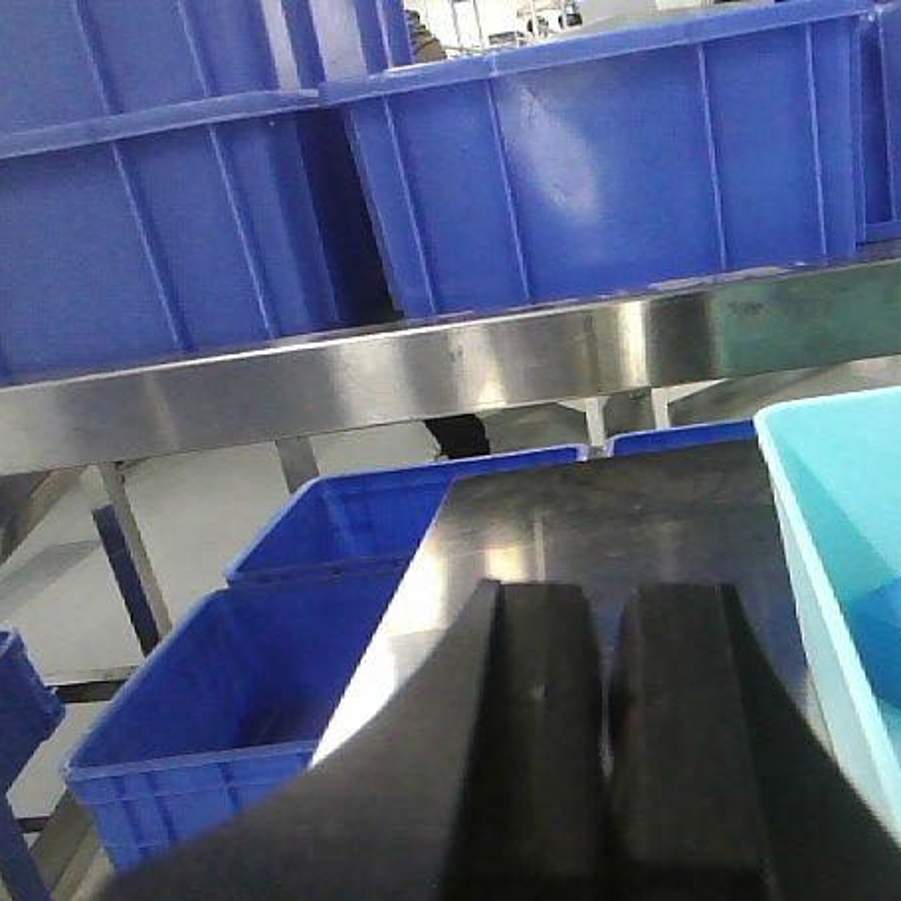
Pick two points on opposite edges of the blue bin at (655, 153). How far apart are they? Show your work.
True size: about 32.6 cm
Edges: (366, 199), (855, 122)
Apparent size = sqrt((855 - 366)^2 + (199 - 122)^2) = 495 px
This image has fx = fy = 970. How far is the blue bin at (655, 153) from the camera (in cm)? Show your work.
Depth = focal length * true size / apparent size = 970 * 32.6 / 495 = 63.9 cm
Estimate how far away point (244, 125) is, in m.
0.630
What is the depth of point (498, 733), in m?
0.089
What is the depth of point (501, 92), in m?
0.632
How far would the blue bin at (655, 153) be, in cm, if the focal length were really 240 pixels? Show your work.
Depth = focal length * true size / apparent size = 240 * 32.6 / 495 = 15.8 cm
